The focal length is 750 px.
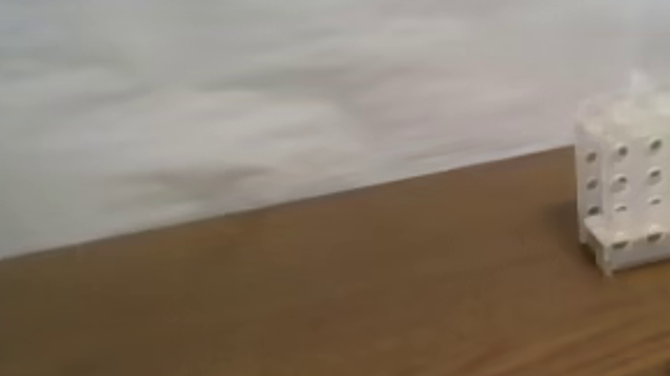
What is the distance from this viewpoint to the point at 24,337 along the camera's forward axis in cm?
52.8

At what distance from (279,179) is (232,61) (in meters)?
0.103

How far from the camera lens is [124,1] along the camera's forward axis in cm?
58.4

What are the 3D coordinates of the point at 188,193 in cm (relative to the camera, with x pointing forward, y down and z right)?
(64.5, 0.6, -11.8)

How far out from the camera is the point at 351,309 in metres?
0.475

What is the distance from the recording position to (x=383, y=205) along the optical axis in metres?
0.610

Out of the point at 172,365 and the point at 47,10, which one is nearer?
the point at 172,365

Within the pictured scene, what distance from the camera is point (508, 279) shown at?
0.470 metres

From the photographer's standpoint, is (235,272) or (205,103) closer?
(235,272)

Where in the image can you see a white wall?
[172, 1]

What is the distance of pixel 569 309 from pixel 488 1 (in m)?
0.275

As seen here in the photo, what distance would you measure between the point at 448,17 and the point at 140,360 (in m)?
0.342

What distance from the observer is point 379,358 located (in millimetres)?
424

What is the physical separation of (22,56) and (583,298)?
441 mm

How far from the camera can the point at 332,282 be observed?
514 mm

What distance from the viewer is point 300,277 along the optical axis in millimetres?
527

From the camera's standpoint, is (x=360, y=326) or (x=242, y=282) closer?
(x=360, y=326)

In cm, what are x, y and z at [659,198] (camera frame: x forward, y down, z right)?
(44.7, 0.6, 20.1)
